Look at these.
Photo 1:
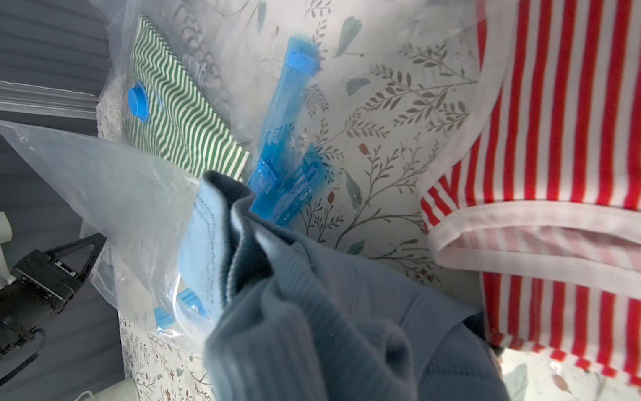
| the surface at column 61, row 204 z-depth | 69 centimeters. |
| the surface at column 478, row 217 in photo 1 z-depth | 16 centimeters. |
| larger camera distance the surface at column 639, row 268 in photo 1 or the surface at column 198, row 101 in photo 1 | The surface at column 198, row 101 in photo 1. |
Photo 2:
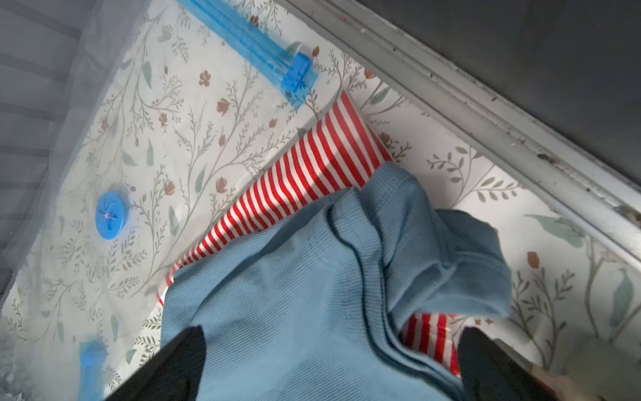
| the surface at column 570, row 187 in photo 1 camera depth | 13 centimeters. |
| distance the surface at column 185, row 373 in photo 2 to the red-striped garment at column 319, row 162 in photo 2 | 15 centimeters. |
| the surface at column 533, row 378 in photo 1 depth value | 16 centimeters. |
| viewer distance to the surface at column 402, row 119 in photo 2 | 21 centimeters. |
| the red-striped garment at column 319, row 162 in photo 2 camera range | 21 centimeters. |
